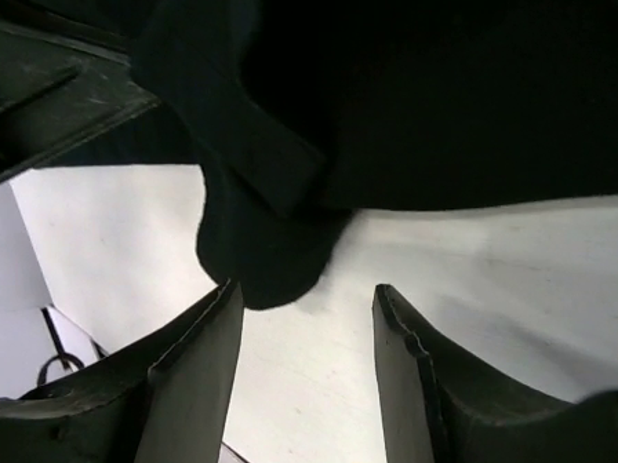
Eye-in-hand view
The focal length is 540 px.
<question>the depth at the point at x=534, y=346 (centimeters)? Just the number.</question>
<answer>14.0</answer>
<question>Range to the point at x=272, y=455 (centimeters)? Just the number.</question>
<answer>30.8</answer>
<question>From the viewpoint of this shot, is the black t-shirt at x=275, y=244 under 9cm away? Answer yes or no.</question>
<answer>No.</answer>
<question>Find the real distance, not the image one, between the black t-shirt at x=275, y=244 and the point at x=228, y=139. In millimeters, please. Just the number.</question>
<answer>38</answer>
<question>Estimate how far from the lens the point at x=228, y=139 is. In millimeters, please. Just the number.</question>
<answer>161</answer>
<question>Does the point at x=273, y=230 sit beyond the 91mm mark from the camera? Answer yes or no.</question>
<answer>Yes.</answer>
